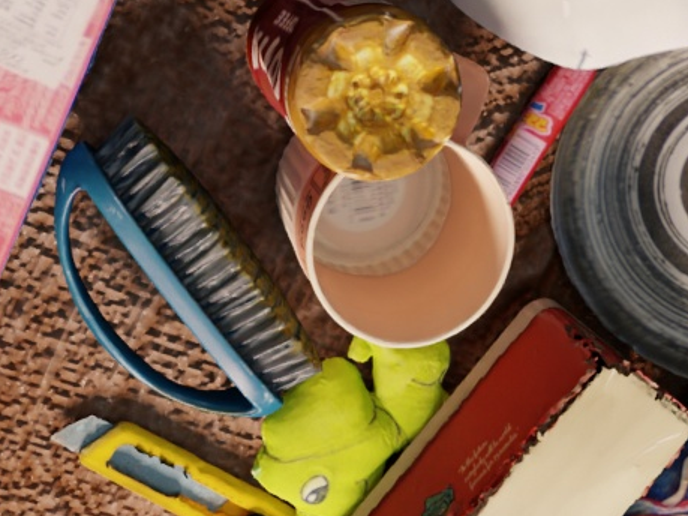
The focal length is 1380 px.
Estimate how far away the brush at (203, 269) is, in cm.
58.1
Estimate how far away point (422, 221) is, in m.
0.533
